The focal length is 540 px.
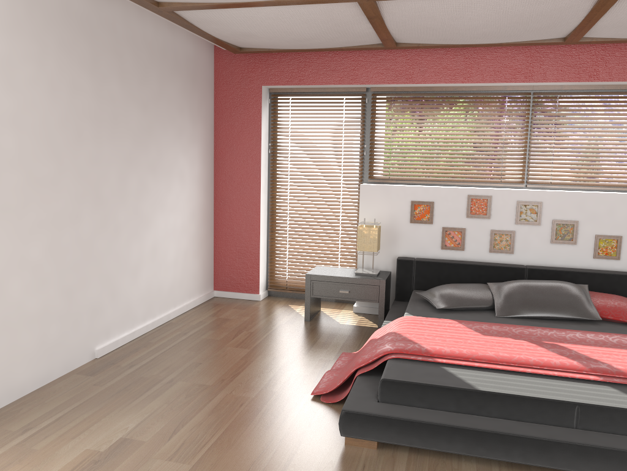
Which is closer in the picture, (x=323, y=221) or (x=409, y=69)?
(x=409, y=69)

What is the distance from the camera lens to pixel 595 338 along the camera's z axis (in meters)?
3.39

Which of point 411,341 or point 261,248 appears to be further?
point 261,248

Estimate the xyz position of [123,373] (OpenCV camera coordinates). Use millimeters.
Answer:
(-1232, 891, 3520)

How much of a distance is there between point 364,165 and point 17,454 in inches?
146

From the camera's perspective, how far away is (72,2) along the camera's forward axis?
3347 mm

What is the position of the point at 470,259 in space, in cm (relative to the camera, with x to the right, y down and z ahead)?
(139, 21, 480)

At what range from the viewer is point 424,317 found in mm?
3781

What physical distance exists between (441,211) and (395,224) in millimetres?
420

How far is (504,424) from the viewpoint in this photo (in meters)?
2.54

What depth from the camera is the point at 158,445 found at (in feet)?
8.66

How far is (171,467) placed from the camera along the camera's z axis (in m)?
2.46

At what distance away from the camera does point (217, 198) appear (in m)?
5.45

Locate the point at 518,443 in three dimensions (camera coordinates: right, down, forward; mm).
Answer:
(927, 935, 2450)

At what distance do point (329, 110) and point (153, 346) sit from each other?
2.71 meters

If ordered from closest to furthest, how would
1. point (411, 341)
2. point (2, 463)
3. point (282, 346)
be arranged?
1. point (2, 463)
2. point (411, 341)
3. point (282, 346)

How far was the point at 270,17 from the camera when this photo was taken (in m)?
3.67

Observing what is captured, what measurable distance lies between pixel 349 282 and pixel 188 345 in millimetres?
1428

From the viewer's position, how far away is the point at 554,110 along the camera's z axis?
4.73 meters

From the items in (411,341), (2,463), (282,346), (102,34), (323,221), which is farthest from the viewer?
(323,221)

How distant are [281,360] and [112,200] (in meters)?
1.64

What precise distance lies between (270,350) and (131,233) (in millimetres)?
1371

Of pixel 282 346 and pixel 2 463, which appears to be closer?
pixel 2 463
